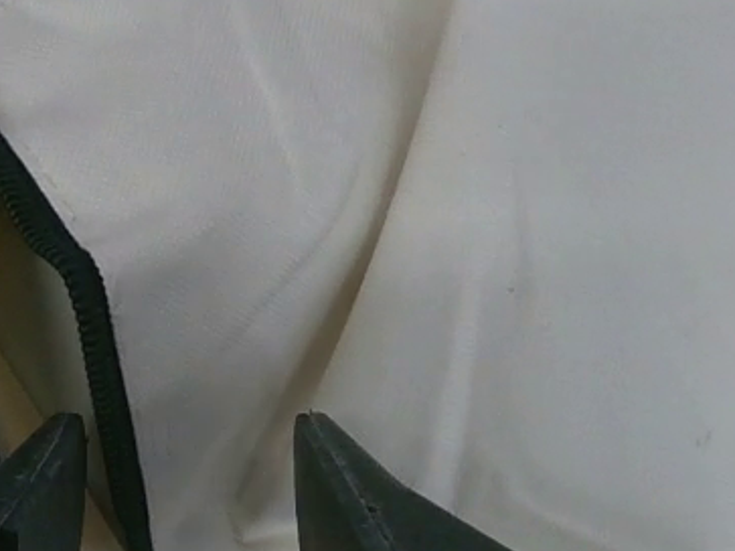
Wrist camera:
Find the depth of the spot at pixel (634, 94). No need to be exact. 0.20 m
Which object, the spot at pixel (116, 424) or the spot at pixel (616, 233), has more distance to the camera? the spot at pixel (616, 233)
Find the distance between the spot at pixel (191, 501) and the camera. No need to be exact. 0.18 m
